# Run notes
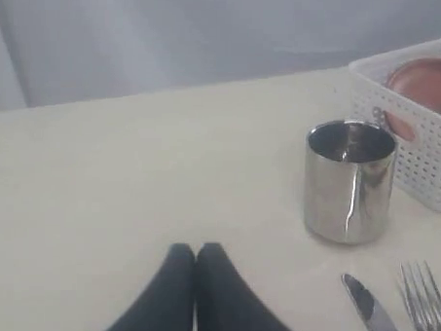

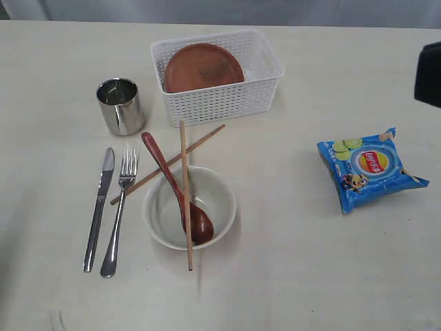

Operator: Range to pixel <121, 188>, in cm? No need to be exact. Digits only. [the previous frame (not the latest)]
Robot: 47
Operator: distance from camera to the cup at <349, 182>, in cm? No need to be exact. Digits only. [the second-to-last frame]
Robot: 35
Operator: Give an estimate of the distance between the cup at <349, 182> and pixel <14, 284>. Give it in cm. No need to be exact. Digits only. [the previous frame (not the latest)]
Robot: 26
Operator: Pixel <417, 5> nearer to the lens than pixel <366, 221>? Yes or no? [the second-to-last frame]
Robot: no
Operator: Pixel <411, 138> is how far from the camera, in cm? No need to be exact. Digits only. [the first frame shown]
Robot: 40
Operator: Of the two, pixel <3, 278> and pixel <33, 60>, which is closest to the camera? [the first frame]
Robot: pixel <3, 278>
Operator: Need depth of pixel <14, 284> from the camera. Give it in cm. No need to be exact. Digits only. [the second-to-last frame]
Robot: 36
